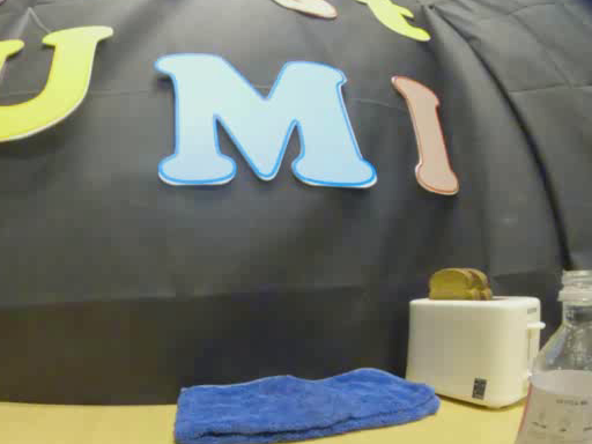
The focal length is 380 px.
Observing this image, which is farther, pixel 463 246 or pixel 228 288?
pixel 463 246

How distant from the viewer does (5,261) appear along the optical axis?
441 millimetres

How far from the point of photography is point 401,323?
66.3 cm

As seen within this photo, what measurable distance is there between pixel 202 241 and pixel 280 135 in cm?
26.7

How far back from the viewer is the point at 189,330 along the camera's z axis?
521 millimetres

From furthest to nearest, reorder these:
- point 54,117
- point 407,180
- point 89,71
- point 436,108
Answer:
point 436,108, point 407,180, point 89,71, point 54,117

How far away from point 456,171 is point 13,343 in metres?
0.98

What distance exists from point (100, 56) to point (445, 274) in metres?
0.79

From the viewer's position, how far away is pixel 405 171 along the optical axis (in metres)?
0.75

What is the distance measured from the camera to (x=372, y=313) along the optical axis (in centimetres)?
64.2

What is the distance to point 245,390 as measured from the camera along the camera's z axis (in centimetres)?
50.4

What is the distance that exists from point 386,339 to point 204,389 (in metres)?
0.35

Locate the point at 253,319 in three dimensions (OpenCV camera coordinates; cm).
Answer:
(-6.4, 17.4, 56.1)

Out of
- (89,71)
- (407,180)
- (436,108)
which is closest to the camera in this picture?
(89,71)

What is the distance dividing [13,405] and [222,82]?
76.5cm

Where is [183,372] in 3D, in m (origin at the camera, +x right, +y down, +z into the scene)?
(-0.167, 0.264, 0.505)

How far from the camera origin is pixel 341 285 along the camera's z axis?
0.63 meters

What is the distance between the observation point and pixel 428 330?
23.38 inches

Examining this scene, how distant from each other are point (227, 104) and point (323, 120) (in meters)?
0.19

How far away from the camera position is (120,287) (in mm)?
498

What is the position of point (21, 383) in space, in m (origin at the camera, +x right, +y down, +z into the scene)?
(-0.423, 0.279, 0.407)

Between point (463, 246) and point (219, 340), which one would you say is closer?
point (219, 340)
